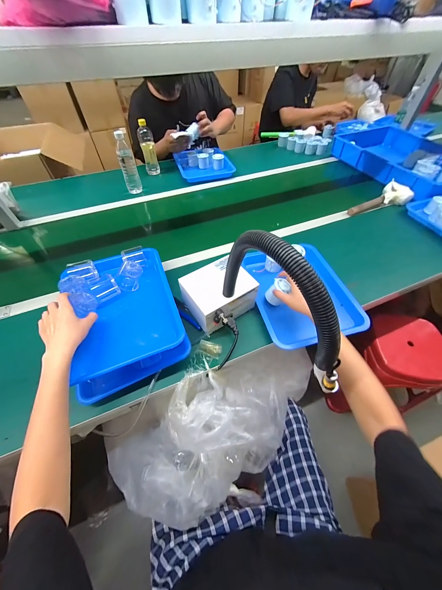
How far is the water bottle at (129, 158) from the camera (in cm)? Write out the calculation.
Edge pixels: (117, 129), (137, 194)
Actual size ≈ 28.0 cm
Size in pixels = √((137 - 117)² + (194 - 129)²) = 68 px
Focal length ≈ 220 px
Depth = focal length × actual size / size in pixels = 220 × 28.0 / 68 = 90.6 cm
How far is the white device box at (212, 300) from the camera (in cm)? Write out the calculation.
Edge pixels: (189, 310), (249, 273)
Actual size ≈ 18.2 cm
Size in pixels = √((249 - 189)² + (310 - 273)²) = 70 px
Depth = focal length × actual size / size in pixels = 220 × 18.2 / 70 = 57.2 cm
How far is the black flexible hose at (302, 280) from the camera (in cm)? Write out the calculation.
Edge pixels: (231, 250), (339, 335)
Actual size ≈ 22.2 cm
Size in pixels = √((339 - 231)² + (335 - 250)²) = 137 px
Depth = focal length × actual size / size in pixels = 220 × 22.2 / 137 = 35.6 cm
